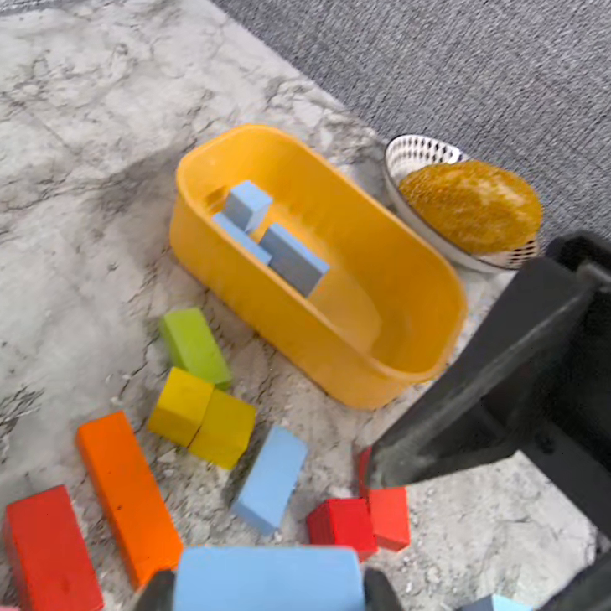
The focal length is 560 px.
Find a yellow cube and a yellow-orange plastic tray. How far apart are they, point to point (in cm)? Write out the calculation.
Yellow cube: pixel (184, 396), depth ≈ 33.6 cm
Yellow-orange plastic tray: pixel (375, 329), depth ≈ 48.6 cm
Gap across the image ≈ 14.7 cm
Depth gap = 48.6 − 33.6 = 15.0 cm
Distance = √(gap across the image² + depth gap²) = √(14.7² + 15.0²) = 21.0 cm
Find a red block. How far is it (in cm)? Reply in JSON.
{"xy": [62, 598], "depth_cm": 24.9}
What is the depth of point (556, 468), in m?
0.18
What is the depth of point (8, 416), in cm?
31.7
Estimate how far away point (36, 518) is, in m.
0.26
